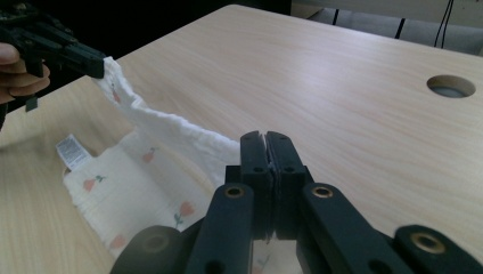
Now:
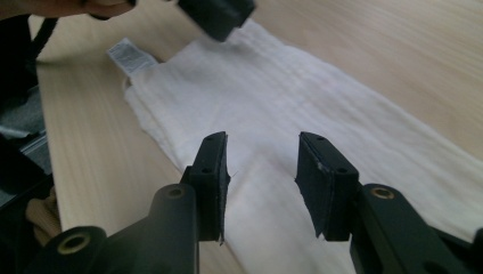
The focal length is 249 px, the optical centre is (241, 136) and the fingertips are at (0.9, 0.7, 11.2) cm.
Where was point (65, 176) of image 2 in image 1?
[8, 265]
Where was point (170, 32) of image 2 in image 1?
[103, 129]
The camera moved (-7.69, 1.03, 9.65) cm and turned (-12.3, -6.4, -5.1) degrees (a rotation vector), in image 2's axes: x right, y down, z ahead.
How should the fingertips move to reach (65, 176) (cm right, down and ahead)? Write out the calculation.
In image 1: (8, 265)
Lens distortion: small
Without the rotation = (8, 265) rotated by (12.3, 6.4, 5.1) degrees = (62, 179)
Parallax in x = 62 - 65 = -3 px, too small to triangulate
Estimated depth ≈ 19.8 cm
Right of the camera = (x - centre x) · depth / focal length = (65 - 241) · 19.8 / 249 = -14.0 cm
Down from the camera = (y - centre y) · depth / focal length = (176 - 136) · 19.8 / 249 = 3.2 cm
From the fingertips = (right, down, depth) - fingertips = (-14.0, 3.2, 19.8) - (0.9, 0.7, 11.2) = (-14.9, 2.5, 8.6) cm
Between the fingers? no
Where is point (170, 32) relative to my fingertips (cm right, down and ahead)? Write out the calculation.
In image 1: (103, 129)
Lens distortion: small
Without the rotation = (103, 129) rotated by (12.3, 6.4, 5.1) degrees = (137, 65)
Parallax in x = 137 - 170 = -33 px
Pixels from centre = 137 - 241 = -104 px
Depth = (focal length · move right - pixels from centre · move ahead) / parallax = (249 · (-7.69) - (-104) · 9.65) / (-33) = (-1914.81 - (-1003.6)) / (-33) = -911.21 / (-33) = 27.6 cm
Right of the camera = (x - centre x) · depth / focal length = (170 - 241) · 27.6 / 249 = -7.9 cm
Down from the camera = (y - centre y) · depth / focal length = (32 - 136) · 27.6 / 249 = -11.5 cm
From the fingertips = (right, down, depth) - fingertips = (-7.9, -11.5, 27.6) - (0.9, 0.7, 11.2) = (-8.8, -12.2, 16.4) cm
Between the fingers? no
